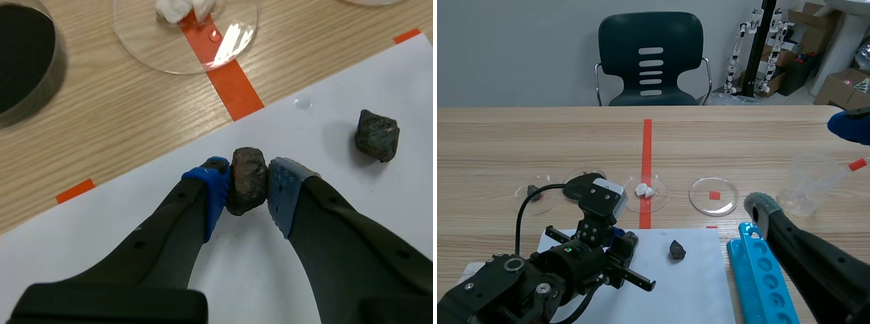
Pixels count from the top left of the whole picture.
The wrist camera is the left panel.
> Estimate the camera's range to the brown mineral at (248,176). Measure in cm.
11.9 cm
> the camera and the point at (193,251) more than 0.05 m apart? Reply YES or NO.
YES
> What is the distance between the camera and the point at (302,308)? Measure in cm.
12.8 cm
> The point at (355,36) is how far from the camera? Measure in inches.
6.5 in
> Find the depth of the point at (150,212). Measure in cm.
13.6 cm
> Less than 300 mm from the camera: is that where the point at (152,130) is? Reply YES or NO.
YES
